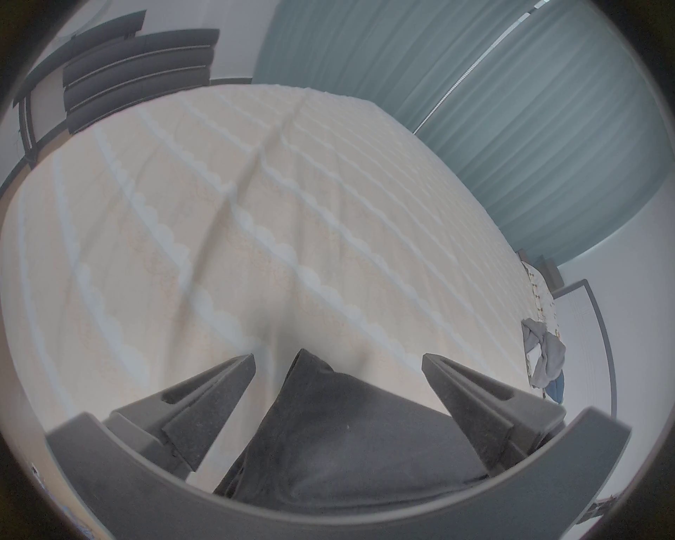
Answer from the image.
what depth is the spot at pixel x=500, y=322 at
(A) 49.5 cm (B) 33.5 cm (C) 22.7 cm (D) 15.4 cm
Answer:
B
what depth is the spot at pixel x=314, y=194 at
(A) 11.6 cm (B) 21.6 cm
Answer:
B
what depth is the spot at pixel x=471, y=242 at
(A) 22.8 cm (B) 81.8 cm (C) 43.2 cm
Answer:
C
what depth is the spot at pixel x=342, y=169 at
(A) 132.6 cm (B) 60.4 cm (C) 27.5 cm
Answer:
C
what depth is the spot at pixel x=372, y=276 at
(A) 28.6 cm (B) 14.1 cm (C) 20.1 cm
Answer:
C
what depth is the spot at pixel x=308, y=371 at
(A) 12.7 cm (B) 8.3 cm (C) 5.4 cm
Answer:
A
